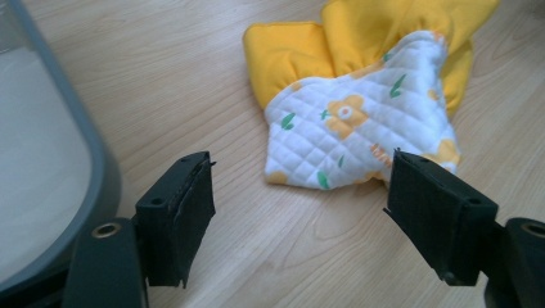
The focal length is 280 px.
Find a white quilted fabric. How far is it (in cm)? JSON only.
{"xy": [343, 118], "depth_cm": 18.3}
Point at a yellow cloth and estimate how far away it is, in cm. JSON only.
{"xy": [296, 50], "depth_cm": 21.8}
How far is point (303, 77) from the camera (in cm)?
20.5
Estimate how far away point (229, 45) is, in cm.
26.9
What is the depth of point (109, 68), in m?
0.248
